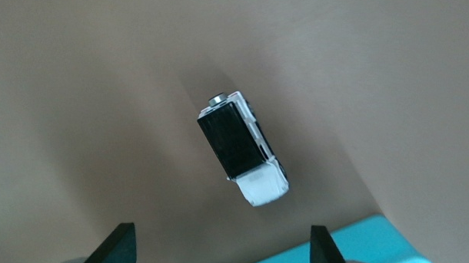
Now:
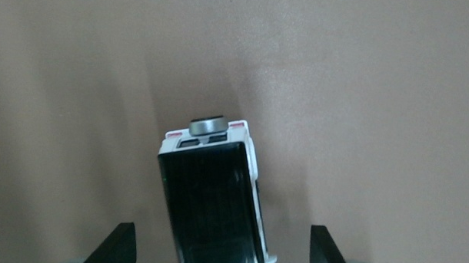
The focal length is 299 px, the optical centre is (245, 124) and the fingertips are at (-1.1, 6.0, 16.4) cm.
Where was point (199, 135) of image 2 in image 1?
[214, 105]
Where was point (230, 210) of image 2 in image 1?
[236, 134]
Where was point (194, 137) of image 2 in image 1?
[212, 107]
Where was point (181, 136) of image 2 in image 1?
[207, 109]
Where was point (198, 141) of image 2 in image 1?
[213, 108]
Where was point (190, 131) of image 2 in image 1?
[210, 105]
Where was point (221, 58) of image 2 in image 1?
[231, 55]
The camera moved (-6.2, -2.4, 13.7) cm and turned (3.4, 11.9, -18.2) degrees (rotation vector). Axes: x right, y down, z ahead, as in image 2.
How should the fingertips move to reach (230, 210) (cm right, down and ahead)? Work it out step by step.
Same point in image 1: (236, 134)
Lens distortion: small
Without the rotation = (236, 134) rotated by (-3.4, -11.9, 18.2) degrees = (168, 139)
Parallax in y = 139 - 210 = -71 px
Pixels from centre = 139 - 124 = 15 px
Depth = (focal length · move down - pixels from centre · move ahead) / parallax = (299 · (-2.4) - 15 · 13.7) / (-71) = (-717.6 - 205.5) / (-71) = -923.1 / (-71) = 13.0 cm
Right of the camera = (x - centre x) · depth / focal length = (230 - 245) · 13.0 / 299 = -0.7 cm
Down from the camera = (y - centre y) · depth / focal length = (210 - 124) · 13.0 / 299 = 3.7 cm
Offset = (right, down, depth) - fingertips = (-0.7, 3.7, 13.0) - (-1.1, 6.0, 16.4) = (0.4, -2.3, -3.4) cm
If I closed now, would that point be between the fingertips? no
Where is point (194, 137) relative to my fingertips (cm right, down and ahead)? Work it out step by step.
Same point in image 1: (212, 107)
Lens distortion: small
Without the rotation = (212, 107) rotated by (-3.4, -11.9, 18.2) degrees = (153, 104)
Parallax in x = 153 - 194 = -41 px
Pixels from centre = 153 - 245 = -92 px
Depth = (focal length · move right - pixels from centre · move ahead) / parallax = (299 · (-6.2) - (-92) · 13.7) / (-41) = (-1853.8 - (-1260.4)) / (-41) = -593.4 / (-41) = 14.5 cm
Right of the camera = (x - centre x) · depth / focal length = (194 - 245) · 14.5 / 299 = -2.5 cm
Down from the camera = (y - centre y) · depth / focal length = (137 - 124) · 14.5 / 299 = 0.6 cm
Offset = (right, down, depth) - fingertips = (-2.5, 0.6, 14.5) - (-1.1, 6.0, 16.4) = (-1.4, -5.4, -1.9) cm
If I closed now, would that point be between the fingertips? no
